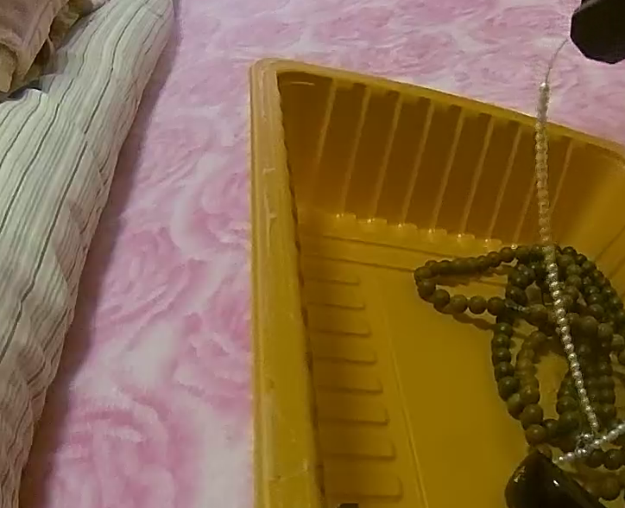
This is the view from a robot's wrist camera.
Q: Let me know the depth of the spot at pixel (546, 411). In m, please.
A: 0.231 m.
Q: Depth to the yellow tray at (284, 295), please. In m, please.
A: 0.160 m.
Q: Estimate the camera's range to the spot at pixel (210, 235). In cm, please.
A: 41.9 cm.
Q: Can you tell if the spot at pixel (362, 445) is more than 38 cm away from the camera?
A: No.
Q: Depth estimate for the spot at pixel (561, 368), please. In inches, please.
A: 9.7 in.
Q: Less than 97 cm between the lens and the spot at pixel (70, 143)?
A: Yes.
